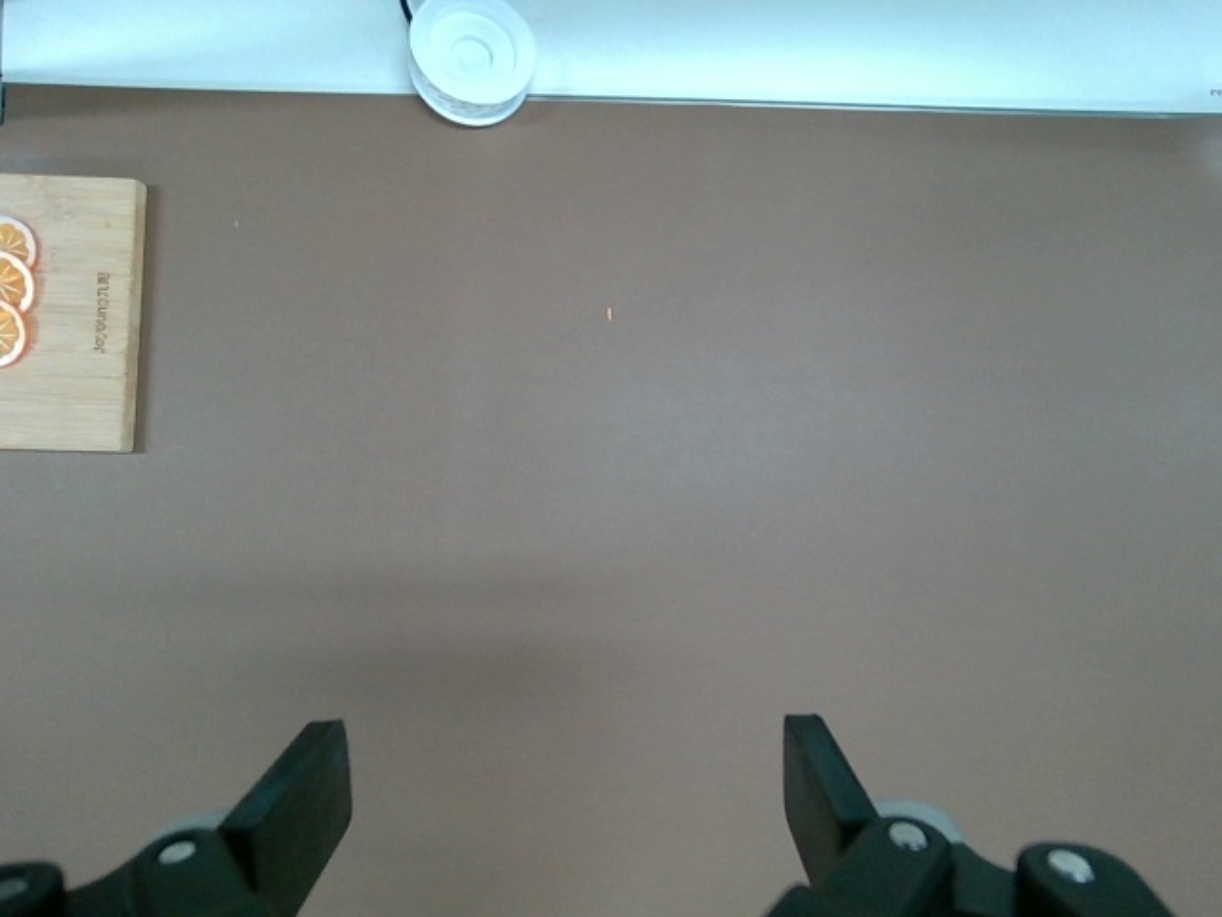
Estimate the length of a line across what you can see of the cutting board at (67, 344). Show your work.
Actual size: about 23.4 cm
Endpoints: (64, 450), (73, 179)
Size in the image = sqrt((73 - 64)^2 + (450 - 179)^2) = 271 px
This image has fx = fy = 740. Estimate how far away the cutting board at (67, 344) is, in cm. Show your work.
Depth = focal length * actual size / size in the image = 740 * 23.4 / 271 = 63.9 cm
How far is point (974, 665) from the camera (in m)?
0.65
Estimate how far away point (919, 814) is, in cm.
64.3
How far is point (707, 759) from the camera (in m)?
0.64
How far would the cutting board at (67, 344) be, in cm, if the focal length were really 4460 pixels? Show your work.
Depth = focal length * actual size / size in the image = 4460 * 23.4 / 271 = 385.1 cm
